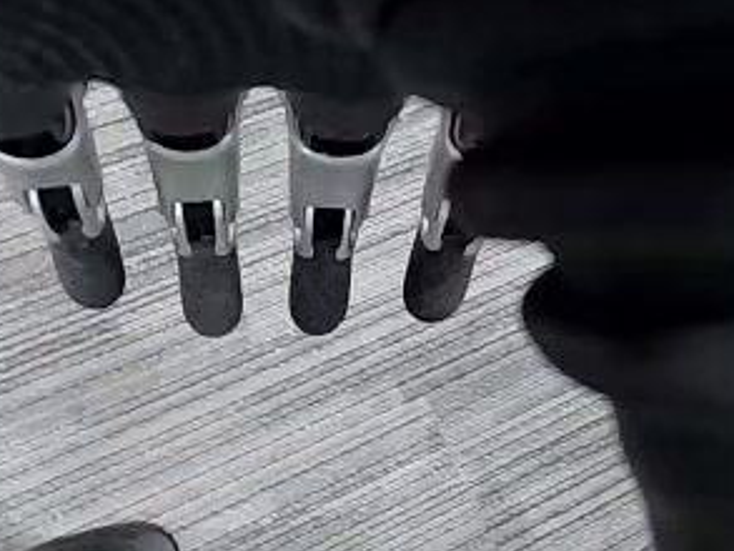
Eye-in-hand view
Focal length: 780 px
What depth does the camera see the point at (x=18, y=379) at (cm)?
51 cm.
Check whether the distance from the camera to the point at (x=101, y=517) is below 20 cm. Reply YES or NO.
NO.
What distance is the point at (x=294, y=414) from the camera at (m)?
0.57 m.
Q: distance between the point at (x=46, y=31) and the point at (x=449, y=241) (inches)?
4 in.
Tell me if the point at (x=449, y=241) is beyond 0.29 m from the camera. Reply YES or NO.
NO.
